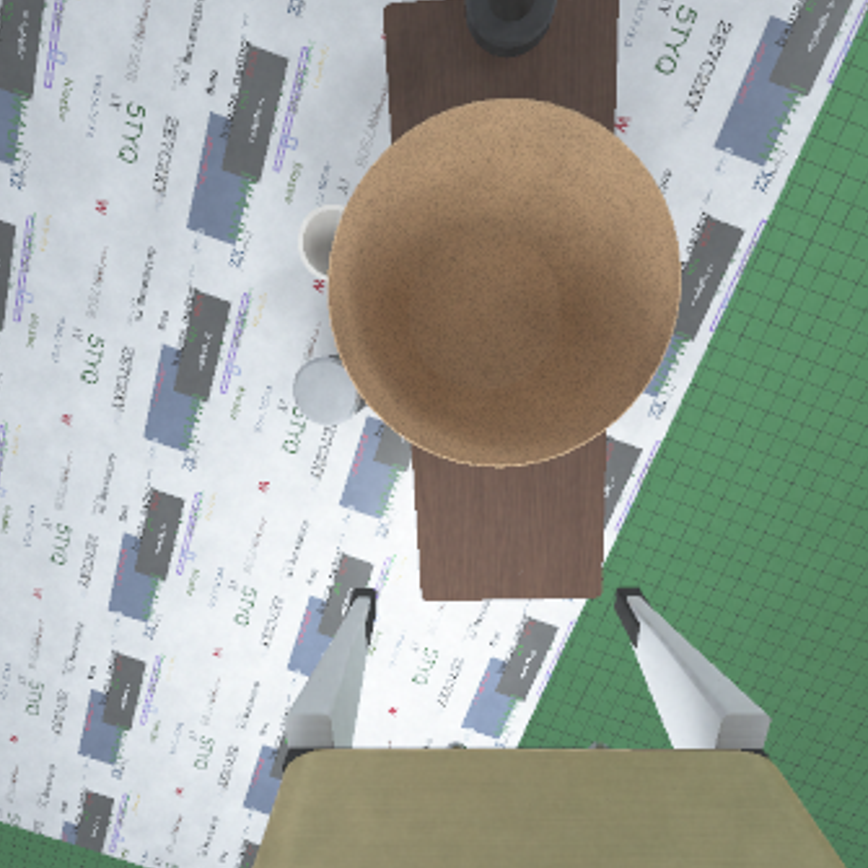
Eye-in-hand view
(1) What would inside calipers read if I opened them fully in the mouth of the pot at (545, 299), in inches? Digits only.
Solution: 9.5
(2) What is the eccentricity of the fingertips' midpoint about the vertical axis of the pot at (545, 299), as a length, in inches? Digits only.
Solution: 5.1
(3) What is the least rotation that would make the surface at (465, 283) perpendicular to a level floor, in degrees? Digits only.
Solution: 90
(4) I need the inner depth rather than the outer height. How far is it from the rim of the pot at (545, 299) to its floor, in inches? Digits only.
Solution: 8.4
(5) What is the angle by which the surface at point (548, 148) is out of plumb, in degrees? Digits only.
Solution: 3
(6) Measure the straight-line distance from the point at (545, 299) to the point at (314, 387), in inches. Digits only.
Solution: 10.8
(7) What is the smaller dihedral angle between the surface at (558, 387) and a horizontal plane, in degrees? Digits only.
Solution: 77
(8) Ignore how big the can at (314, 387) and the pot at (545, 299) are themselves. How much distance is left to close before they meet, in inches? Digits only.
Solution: 0.9
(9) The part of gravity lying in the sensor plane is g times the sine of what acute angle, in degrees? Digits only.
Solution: 12
